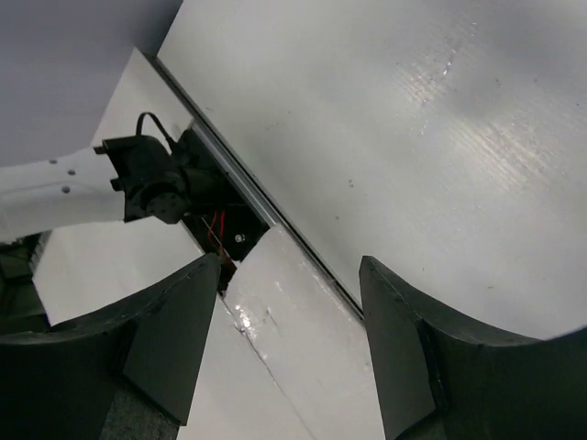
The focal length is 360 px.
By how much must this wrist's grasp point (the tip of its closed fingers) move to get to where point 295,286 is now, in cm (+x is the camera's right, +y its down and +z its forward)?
(-0.1, 6.1, 27.0)

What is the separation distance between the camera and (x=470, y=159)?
319 millimetres

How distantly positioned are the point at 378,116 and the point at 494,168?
0.12m

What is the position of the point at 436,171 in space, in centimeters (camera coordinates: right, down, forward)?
(12.6, -4.3, 33.5)

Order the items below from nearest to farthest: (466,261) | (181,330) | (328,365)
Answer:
(181,330) → (466,261) → (328,365)

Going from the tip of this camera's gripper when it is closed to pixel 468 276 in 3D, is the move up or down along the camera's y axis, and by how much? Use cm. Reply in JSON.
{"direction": "down", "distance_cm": 3.4}

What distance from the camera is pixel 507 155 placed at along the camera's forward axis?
30.2 cm

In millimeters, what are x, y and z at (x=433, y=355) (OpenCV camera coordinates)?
(24, 25, 65)

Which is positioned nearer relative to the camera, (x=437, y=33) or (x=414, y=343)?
(x=414, y=343)

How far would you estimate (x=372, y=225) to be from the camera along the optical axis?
0.37 metres

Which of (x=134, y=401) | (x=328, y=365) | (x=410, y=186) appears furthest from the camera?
(x=328, y=365)

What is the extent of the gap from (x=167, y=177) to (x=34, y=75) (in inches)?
13.25

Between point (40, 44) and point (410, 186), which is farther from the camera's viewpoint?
point (40, 44)

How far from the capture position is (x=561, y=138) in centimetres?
28.2

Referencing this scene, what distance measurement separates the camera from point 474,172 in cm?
31.7

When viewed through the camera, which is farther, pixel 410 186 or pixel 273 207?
pixel 273 207

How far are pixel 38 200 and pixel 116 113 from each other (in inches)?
14.12

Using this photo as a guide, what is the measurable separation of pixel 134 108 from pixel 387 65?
42.4 centimetres

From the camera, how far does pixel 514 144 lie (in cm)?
29.9

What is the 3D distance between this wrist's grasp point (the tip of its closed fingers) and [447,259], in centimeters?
23.1

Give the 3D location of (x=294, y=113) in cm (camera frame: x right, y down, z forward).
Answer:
(-0.8, -12.2, 42.1)

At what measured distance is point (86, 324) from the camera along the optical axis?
3.01 inches

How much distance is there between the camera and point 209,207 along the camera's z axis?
1.510ft

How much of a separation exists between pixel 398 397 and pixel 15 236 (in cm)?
35.4

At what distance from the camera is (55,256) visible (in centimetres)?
75.7

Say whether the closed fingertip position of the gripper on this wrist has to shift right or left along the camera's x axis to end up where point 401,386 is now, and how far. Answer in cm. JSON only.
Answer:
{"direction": "right", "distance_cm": 3.0}

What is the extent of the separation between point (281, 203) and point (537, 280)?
0.27m
